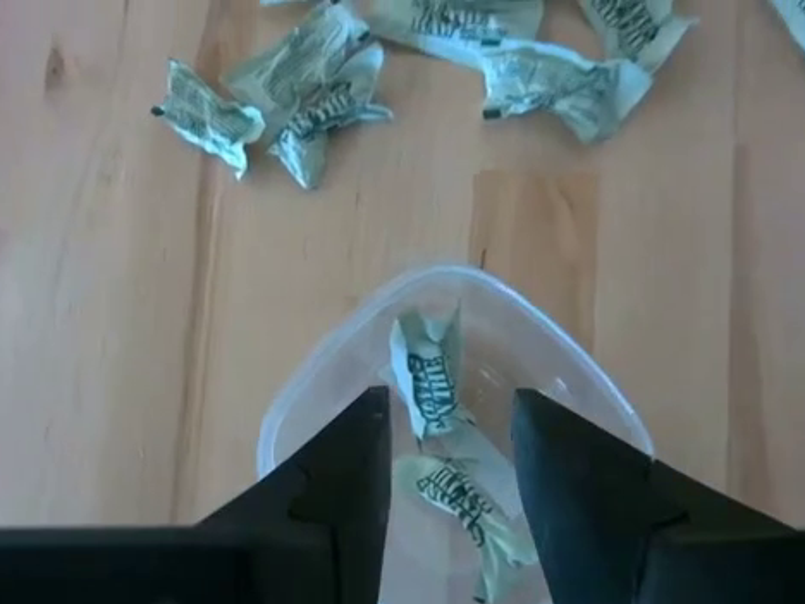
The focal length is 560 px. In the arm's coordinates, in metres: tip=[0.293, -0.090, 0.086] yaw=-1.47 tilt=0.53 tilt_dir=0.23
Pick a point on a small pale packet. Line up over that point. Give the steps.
Small pale packet: pixel (429, 475)
Going straight down, the gripper lands at: (451, 413)
Gap right in the picture: about -0.007 m
Gap up in the picture: about -0.020 m
Picture right, in the arm's axes = (cos(yaw), sin(yaw)) = (cos(-1.47), sin(-1.47)) = (0.101, -0.995)
Picture up, in the arm's axes = (-sin(yaw), cos(yaw)) = (0.995, 0.101)
Move = gap right * picture right + gap up * picture up = -0.007 * (0.101, -0.995) + (-0.020) * (0.995, 0.101) = (-0.021, 0.005) m
New position = tip + move = (0.293, -0.090) + (-0.021, 0.005) = (0.272, -0.085) m
Distance to move = sqrt((-0.021)^2 + 0.005^2) = 0.022 m
Already lined up (within 0.02 m)? 0.022 >= 0.02, so no
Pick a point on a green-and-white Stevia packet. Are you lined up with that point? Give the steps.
Green-and-white Stevia packet: pixel (540, 76)
Going straight down, the gripper lands at: (451, 413)
Gap right in the picture: about 0.031 m
Gap up in the picture: about 0.110 m
Picture right, in the arm's axes = (cos(yaw), sin(yaw)) = (cos(-1.47), sin(-1.47)) = (0.101, -0.995)
Picture up, in the arm's axes = (-sin(yaw), cos(yaw)) = (0.995, 0.101)
Move = gap right * picture right + gap up * picture up = 0.031 * (0.101, -0.995) + 0.110 * (0.995, 0.101) = (0.113, -0.020) m
New position = tip + move = (0.293, -0.090) + (0.113, -0.020) = (0.406, -0.110) m
Distance to move = sqrt(0.113^2 + (-0.020)^2) = 0.115 m
Lined up (within 0.02 m)? 0.115 >= 0.02, so no
